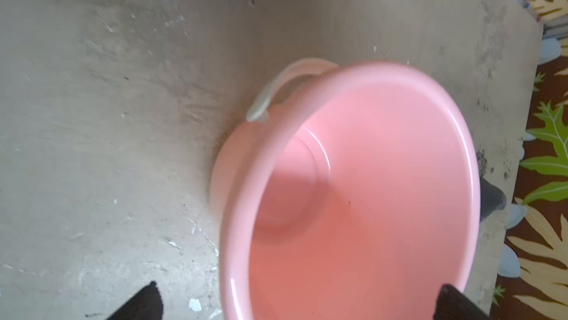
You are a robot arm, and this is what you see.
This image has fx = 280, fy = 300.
Where is the bucket @ (344, 183) left-right relative to the gripper fingers, and how far?
5.1 centimetres right
What's the camera depth reading for the bucket @ (344, 183)?
33.0 centimetres
